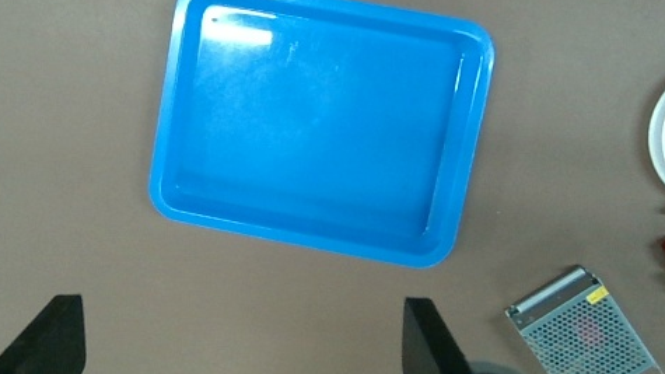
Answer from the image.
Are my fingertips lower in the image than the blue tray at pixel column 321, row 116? yes
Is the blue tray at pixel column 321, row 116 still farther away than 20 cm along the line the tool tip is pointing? yes
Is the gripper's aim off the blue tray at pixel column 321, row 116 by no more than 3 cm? no
